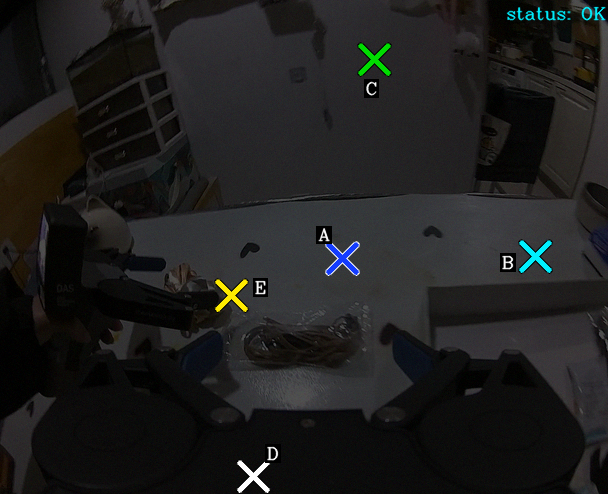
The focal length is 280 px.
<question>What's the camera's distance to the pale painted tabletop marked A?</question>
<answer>approx. 360 mm</answer>
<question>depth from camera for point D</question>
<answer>approx. 38 mm</answer>
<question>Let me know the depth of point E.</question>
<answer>approx. 343 mm</answer>
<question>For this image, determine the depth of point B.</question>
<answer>approx. 308 mm</answer>
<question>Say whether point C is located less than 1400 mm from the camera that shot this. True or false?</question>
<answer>true</answer>
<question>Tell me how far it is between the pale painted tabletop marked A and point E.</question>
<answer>approx. 147 mm</answer>
